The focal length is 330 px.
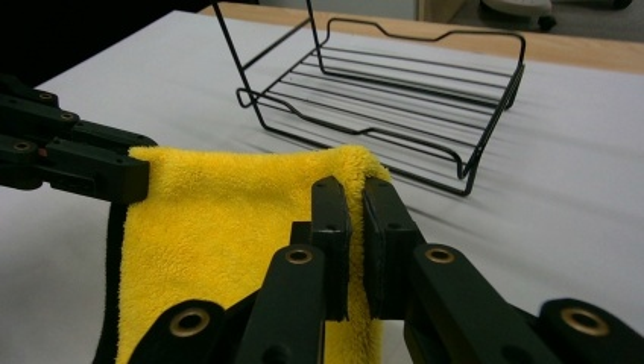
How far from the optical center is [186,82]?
428 millimetres

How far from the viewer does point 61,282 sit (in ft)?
0.804

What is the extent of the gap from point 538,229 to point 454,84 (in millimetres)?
170

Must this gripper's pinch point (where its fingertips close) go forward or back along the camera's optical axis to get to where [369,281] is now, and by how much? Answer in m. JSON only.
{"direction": "back", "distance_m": 0.029}

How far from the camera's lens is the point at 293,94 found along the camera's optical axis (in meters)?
0.361

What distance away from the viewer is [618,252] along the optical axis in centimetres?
18.8

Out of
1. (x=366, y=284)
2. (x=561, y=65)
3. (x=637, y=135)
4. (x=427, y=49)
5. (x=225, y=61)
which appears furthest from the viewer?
(x=225, y=61)

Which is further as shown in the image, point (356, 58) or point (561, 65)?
point (356, 58)

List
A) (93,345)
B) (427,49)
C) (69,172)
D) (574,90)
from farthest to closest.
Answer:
(427,49) > (574,90) > (93,345) > (69,172)

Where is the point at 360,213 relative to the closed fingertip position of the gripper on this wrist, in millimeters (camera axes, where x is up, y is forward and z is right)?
(-2, -20, 2)

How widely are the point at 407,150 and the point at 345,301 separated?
213 millimetres

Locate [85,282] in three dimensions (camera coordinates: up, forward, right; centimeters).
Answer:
(-7.5, 24.1, -17.3)

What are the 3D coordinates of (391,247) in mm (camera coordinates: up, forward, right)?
(-15, 74, 16)

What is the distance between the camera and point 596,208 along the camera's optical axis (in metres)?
0.209

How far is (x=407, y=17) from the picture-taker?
1422 millimetres

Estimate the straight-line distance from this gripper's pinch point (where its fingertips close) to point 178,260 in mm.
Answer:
94

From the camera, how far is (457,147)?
10.42 inches

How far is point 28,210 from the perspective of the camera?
31.1 centimetres

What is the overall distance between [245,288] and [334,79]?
0.278m

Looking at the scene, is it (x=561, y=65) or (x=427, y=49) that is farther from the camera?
(x=427, y=49)

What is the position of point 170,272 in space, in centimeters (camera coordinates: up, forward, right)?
(-4.3, 15.6, -7.1)

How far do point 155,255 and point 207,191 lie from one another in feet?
0.132

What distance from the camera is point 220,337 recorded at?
0.176 ft

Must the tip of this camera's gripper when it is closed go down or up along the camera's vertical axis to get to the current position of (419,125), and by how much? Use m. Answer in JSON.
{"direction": "up", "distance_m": 0.057}

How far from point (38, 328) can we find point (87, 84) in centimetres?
38.9

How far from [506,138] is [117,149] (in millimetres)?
268

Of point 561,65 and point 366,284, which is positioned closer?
point 366,284
